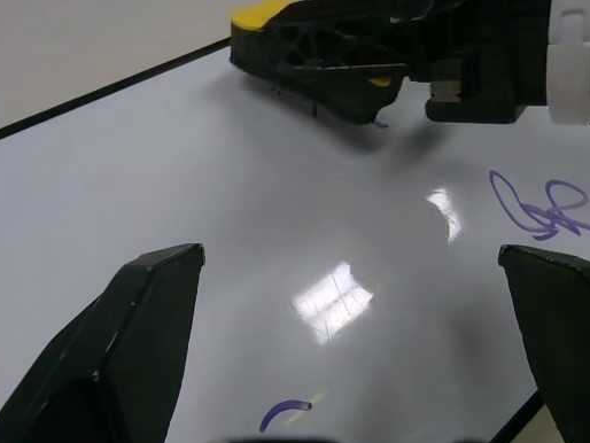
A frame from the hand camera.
Of the spot at pixel (100, 337) and the blue scribble @ (546, 206), the one sitting further away is the blue scribble @ (546, 206).
The image puts the short blue stroke @ (282, 405) at a depth of 0.14 m.
The image puts the spot at pixel (61, 359) at a depth of 0.06 m.
Measured in 3D, the distance from the short blue stroke @ (282, 405) to the blue scribble @ (546, 206) is 0.14 m.
Looking at the spot at pixel (558, 309) and the spot at pixel (348, 414), what sits nearer the lens is the spot at pixel (558, 309).
